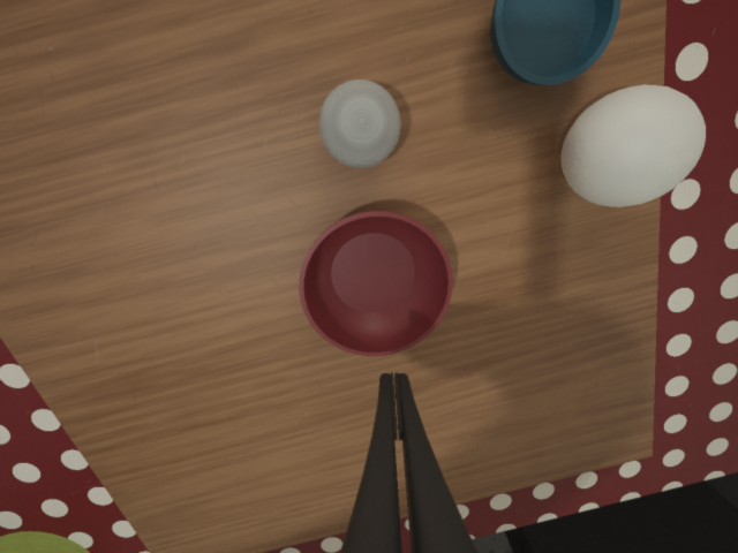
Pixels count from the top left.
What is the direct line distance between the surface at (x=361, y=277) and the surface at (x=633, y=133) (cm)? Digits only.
14.9

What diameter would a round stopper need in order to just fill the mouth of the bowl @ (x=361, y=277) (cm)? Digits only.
7.9

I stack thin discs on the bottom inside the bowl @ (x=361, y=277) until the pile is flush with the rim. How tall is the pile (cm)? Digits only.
2.6

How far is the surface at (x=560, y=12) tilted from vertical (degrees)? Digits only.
90

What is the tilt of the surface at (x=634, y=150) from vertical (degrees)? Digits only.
55

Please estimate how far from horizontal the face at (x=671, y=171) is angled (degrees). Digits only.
22

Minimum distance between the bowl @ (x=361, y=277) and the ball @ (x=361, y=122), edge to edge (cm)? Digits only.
2.1

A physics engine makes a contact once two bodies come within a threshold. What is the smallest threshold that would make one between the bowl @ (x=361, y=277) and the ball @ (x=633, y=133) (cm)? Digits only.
7.4

